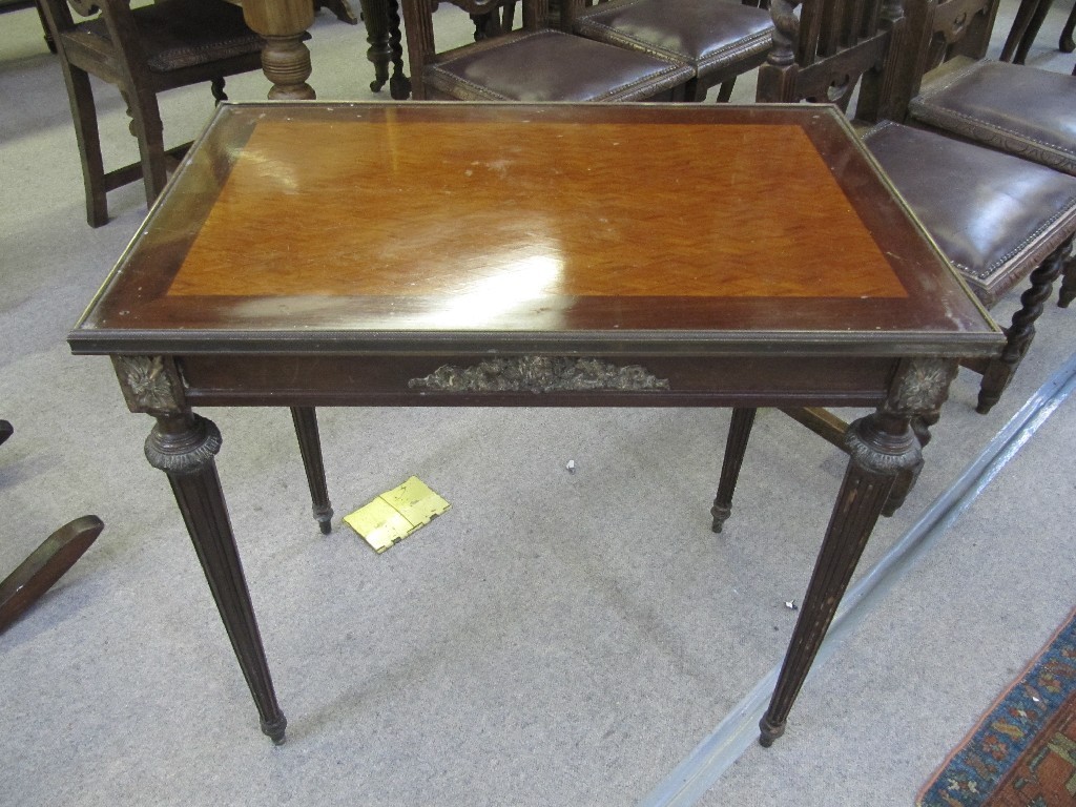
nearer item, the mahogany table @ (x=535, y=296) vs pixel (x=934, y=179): the mahogany table @ (x=535, y=296)
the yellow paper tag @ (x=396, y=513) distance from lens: 1.8 m
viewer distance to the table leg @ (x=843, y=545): 1.3 m
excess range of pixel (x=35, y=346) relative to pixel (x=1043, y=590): 0.5 m
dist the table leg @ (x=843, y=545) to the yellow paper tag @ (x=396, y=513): 0.8 m
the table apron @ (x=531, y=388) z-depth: 1.2 m
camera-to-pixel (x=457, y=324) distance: 1.1 m
